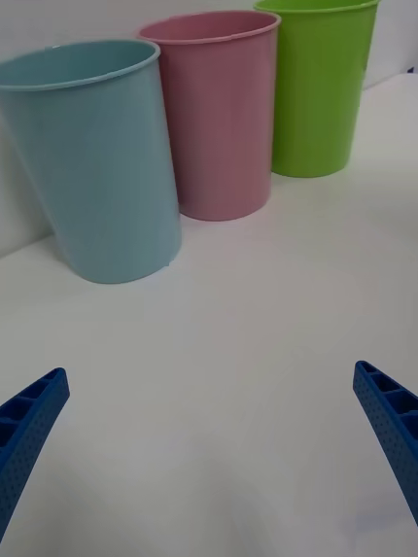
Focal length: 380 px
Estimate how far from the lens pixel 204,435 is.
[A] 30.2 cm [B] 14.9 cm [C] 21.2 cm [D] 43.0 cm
[A]
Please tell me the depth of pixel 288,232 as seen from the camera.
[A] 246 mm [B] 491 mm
[B]
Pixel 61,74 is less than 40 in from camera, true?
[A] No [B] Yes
[B]
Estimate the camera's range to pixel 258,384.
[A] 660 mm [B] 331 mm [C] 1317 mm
[B]
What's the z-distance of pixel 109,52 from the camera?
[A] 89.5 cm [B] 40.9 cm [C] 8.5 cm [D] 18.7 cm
[B]
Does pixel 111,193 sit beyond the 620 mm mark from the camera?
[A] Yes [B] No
[B]
